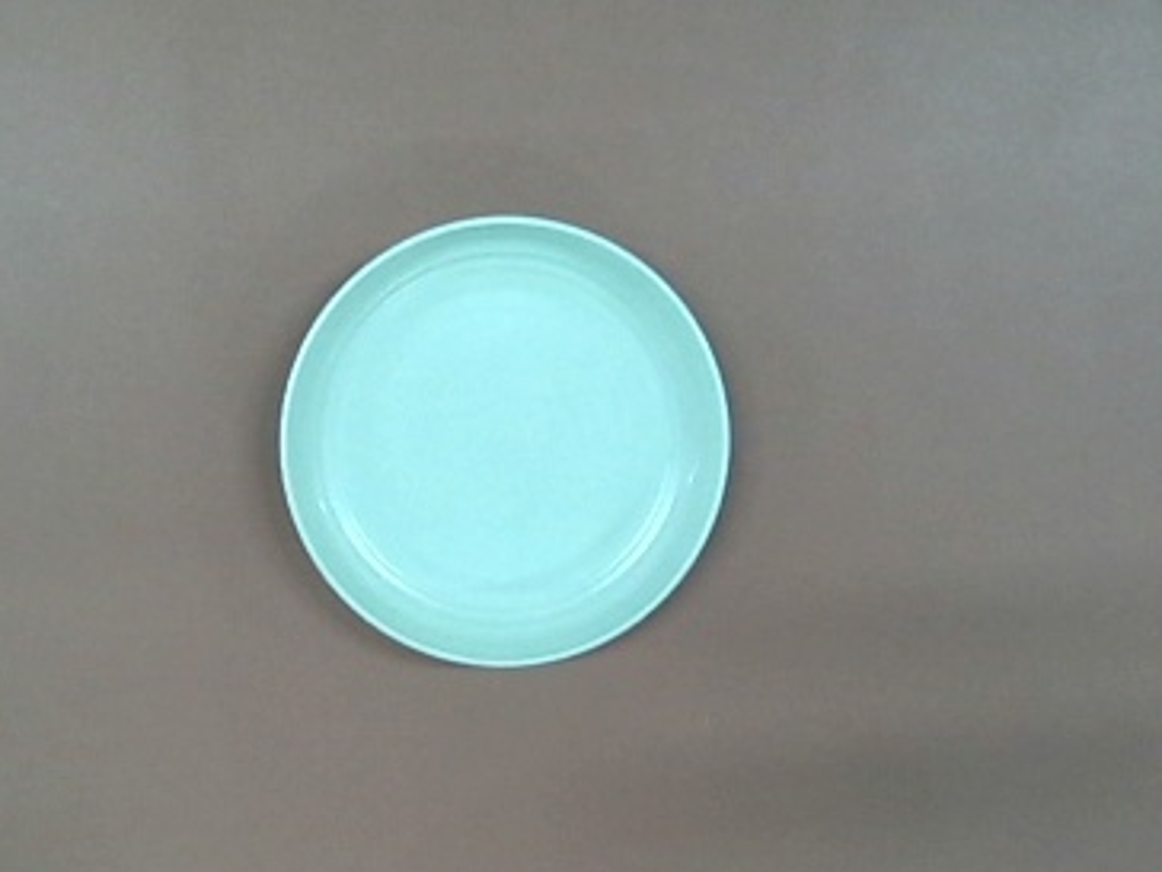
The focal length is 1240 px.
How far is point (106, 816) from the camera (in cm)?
60.3
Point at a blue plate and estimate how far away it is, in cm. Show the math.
Location: (505, 416)
Edge pixels: (282, 442), (729, 442)
Apparent span = 729 − 282 = 447 px
Physical span ≈ 19.8 cm
Depth = focal length × physical span ÷ apparent span = 1240 × 19.8 ÷ 447 = 54.9 cm
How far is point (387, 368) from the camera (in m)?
0.55
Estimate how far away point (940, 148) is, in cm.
54.4
